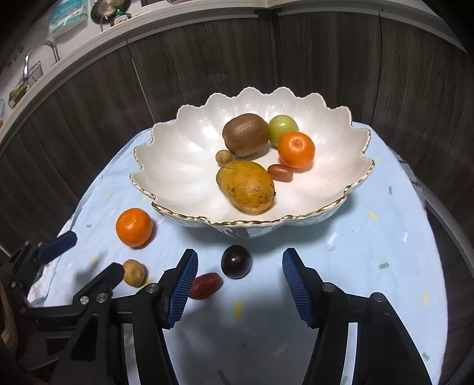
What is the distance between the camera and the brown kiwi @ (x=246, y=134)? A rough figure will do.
22 centimeters
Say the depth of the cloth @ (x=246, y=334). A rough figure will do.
12 centimeters
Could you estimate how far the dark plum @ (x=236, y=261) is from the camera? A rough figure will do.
14 centimeters
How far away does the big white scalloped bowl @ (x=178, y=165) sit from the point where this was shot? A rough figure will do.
25 centimeters
